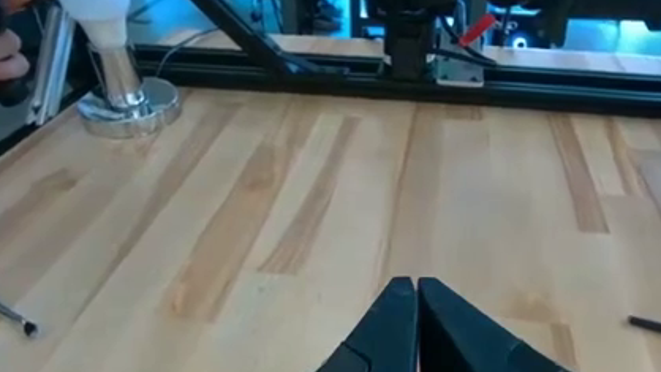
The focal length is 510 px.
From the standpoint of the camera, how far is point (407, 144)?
492mm

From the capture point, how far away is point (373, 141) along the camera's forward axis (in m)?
0.500

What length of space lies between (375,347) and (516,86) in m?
0.529

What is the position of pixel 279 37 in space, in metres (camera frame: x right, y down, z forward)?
(-0.071, -0.209, 0.749)

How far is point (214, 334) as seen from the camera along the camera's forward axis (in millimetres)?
315

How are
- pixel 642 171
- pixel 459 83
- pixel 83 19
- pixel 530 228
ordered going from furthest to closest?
pixel 459 83 → pixel 83 19 → pixel 642 171 → pixel 530 228

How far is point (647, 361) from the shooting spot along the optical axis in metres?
0.277

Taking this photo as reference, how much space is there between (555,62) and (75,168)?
0.532 m

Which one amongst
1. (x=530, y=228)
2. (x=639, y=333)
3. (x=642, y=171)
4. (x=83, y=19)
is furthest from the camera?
(x=83, y=19)

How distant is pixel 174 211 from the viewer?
0.422m

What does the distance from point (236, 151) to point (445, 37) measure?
0.264 meters

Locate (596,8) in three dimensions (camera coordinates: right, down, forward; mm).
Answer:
(189, -126, 356)

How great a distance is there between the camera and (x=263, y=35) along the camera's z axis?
0.579m

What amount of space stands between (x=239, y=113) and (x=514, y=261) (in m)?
0.333

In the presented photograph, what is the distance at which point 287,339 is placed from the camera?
0.309 m

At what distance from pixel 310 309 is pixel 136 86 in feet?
1.091

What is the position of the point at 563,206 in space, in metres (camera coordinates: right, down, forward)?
(0.188, 0.016, 0.400)

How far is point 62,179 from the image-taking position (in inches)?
18.39

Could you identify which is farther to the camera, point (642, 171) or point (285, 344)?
point (642, 171)

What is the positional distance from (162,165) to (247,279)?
0.178 metres

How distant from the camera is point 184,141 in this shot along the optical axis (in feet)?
1.691

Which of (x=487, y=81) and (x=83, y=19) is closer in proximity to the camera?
(x=83, y=19)

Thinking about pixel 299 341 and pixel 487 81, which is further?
pixel 487 81
